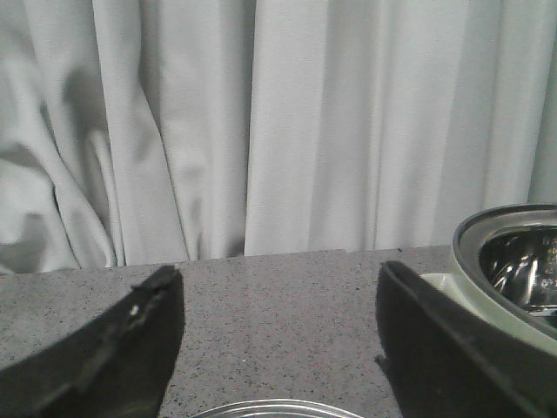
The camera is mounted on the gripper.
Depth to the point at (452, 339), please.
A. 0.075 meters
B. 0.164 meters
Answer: A
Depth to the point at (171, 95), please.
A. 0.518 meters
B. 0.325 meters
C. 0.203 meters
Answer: A
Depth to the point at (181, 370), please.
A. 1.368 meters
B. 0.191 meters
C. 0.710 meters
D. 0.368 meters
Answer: D
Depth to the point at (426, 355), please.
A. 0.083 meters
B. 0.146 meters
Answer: A
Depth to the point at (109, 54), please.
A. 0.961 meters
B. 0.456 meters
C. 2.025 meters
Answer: B
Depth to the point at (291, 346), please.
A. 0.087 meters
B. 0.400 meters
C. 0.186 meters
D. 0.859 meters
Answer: B
